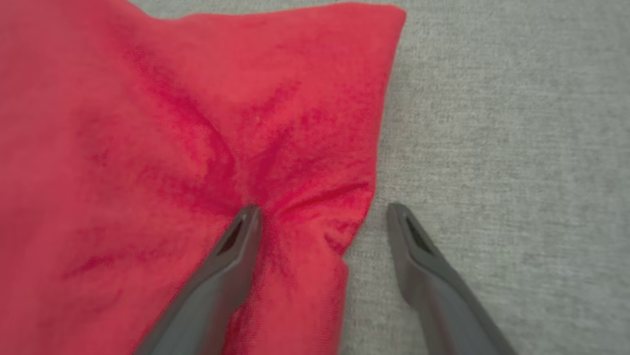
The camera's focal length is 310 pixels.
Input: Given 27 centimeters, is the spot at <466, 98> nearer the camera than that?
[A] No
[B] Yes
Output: [B]
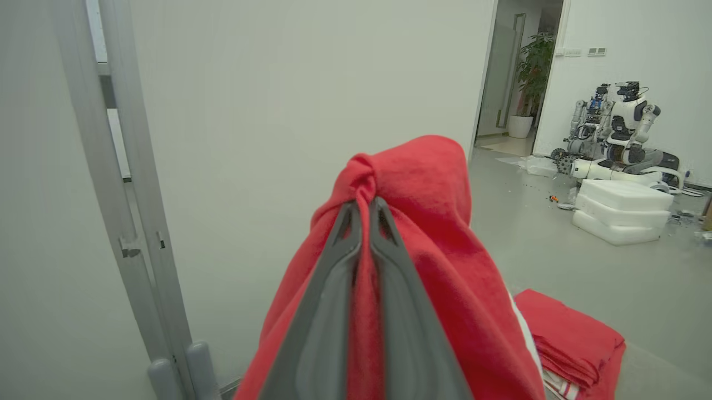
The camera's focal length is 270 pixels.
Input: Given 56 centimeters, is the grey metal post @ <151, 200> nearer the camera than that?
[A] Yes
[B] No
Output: [A]
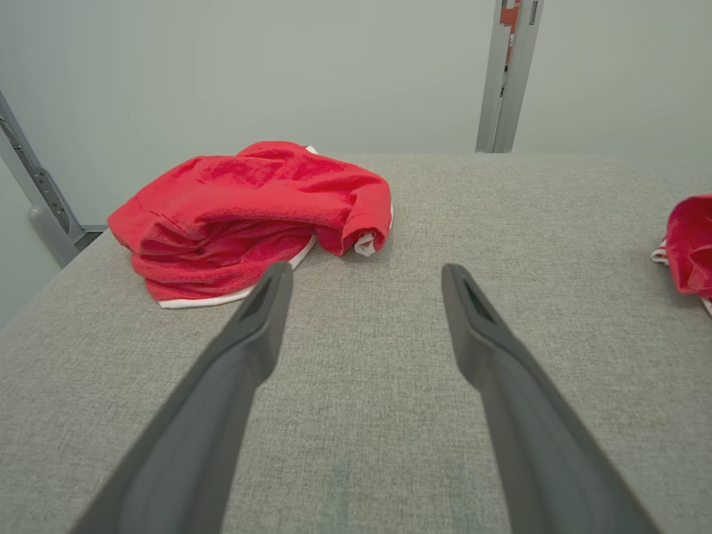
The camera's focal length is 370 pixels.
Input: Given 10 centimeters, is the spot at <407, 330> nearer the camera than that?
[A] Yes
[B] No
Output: [B]
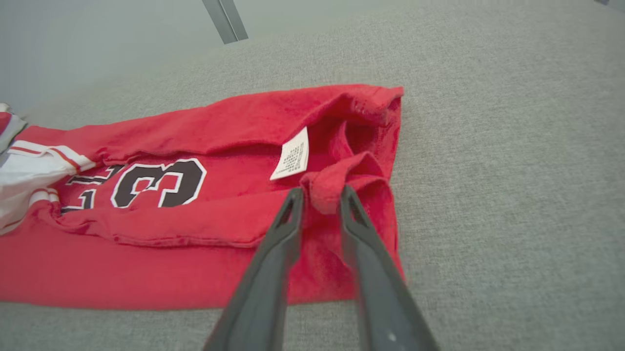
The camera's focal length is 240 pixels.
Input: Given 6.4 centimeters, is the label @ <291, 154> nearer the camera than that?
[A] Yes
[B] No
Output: [B]
